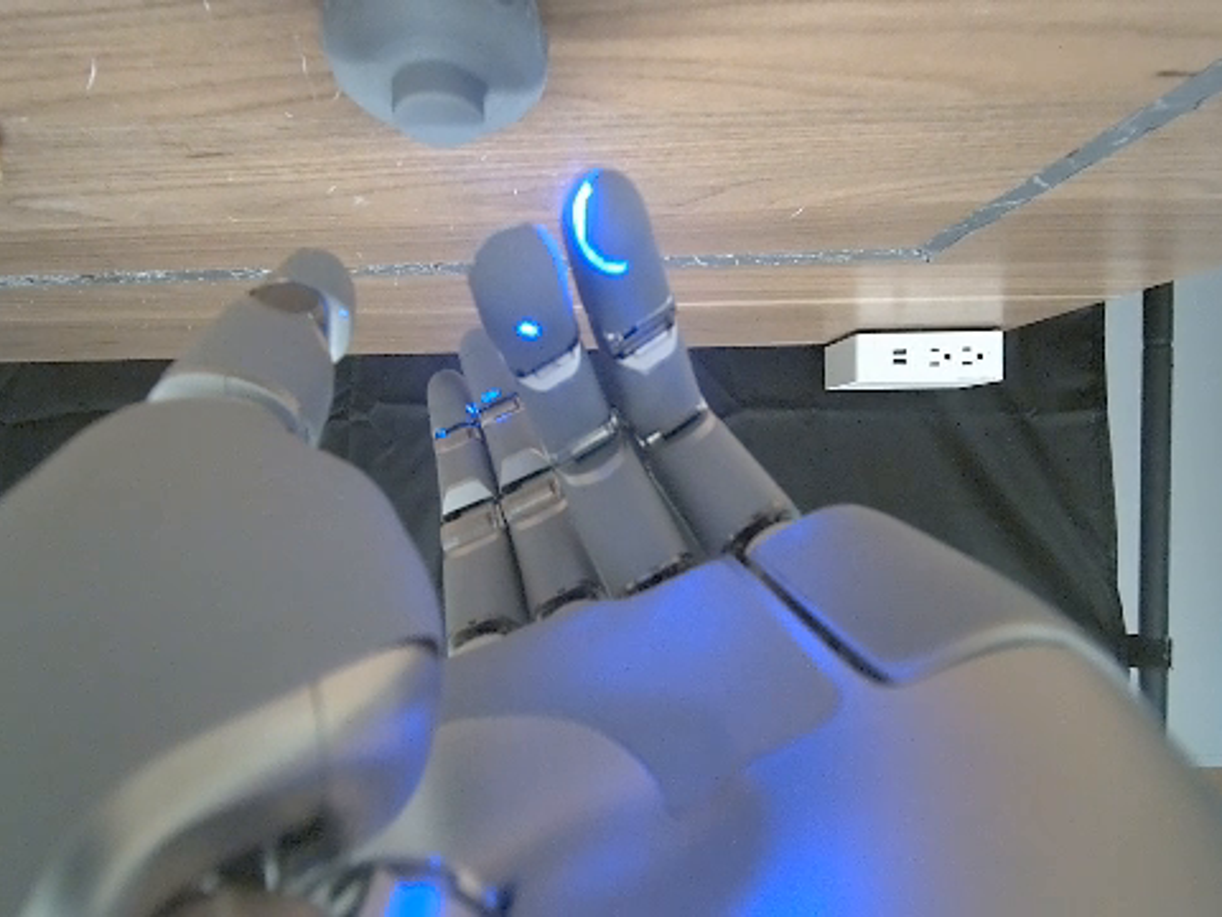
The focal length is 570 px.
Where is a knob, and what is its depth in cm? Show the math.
Pixel: (434, 59)
Edges: (332, 73), (548, 73)
Size in pixels = 548 − 332 = 216 px
Physical size ≈ 5.8 cm
Depth = focal length × physical size ÷ size in pixels = 570 × 5.8 ÷ 216 = 15.3 cm
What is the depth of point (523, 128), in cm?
21.0
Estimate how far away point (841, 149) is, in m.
0.227
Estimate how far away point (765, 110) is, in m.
0.202
